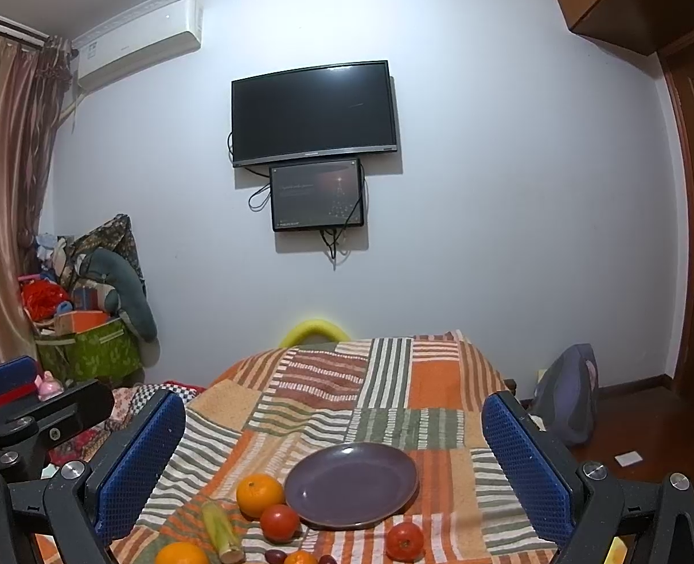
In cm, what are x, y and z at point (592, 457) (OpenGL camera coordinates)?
(106.3, -73.1, -111.1)

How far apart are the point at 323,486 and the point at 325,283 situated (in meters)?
1.158

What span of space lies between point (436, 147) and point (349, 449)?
1.319m

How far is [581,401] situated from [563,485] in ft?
5.153

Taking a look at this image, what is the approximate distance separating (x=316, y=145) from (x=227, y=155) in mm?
444

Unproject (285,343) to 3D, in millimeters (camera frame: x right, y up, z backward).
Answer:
(-277, -280, -1579)

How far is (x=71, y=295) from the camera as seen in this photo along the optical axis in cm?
138.4

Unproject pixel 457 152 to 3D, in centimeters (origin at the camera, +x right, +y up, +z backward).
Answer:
(49.0, 57.4, -144.6)

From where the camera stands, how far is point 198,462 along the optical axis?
1.658 ft

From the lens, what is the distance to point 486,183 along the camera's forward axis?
1.452m

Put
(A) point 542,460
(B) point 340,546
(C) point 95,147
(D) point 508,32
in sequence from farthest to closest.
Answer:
(C) point 95,147 → (D) point 508,32 → (B) point 340,546 → (A) point 542,460

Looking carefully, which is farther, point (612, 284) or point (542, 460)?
point (612, 284)

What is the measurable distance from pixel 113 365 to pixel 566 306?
221.7 cm

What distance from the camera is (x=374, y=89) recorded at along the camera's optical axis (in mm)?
1368

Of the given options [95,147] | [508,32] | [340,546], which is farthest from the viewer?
[95,147]

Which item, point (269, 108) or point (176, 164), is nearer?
point (269, 108)

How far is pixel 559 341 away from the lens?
1514 mm

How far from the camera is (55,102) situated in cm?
144.3

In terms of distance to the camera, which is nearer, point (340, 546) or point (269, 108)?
point (340, 546)

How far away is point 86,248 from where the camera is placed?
4.767ft

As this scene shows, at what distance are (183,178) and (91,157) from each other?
0.726 m

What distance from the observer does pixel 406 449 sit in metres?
0.571

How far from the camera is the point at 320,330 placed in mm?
1565
